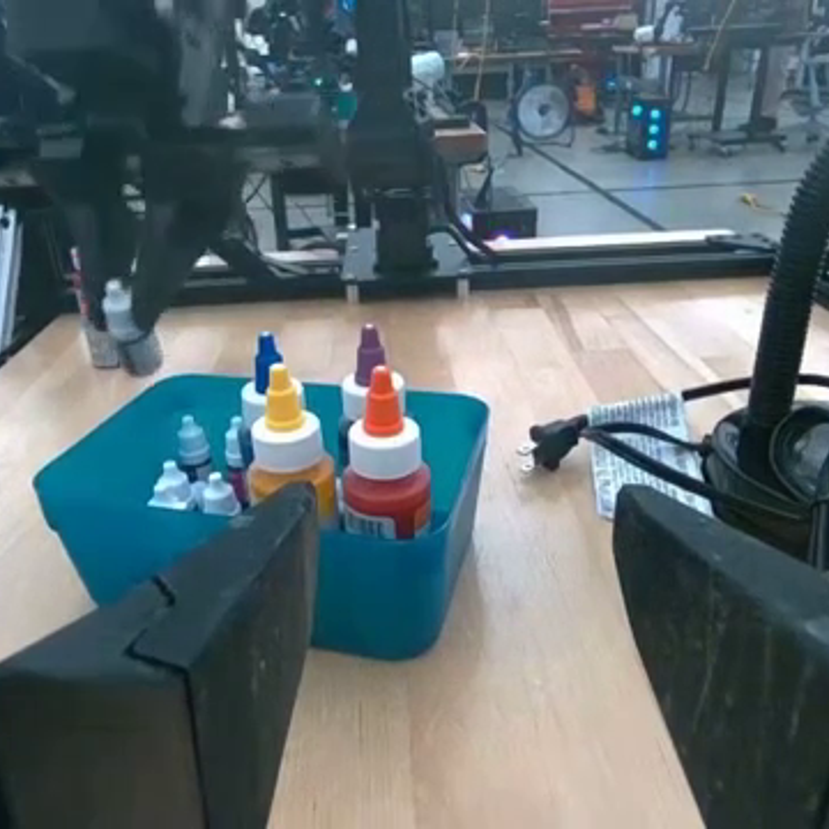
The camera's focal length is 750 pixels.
Q1. What's the minimum gripper opening that fits around the red-capped bottle at (385,480), in centimeters?
A1. 2.6

Q2. Give me the range from the camera to the teal tray at (385,579). Answer in centimeters.
A2. 27.7

Q3. Depth estimate for the red-capped bottle at (385,480), please. Answer in centimeters.
A3. 27.1

Q4. I'm curious how long the red-capped bottle at (385,480) is. Answer in centimeters.
A4. 6.1

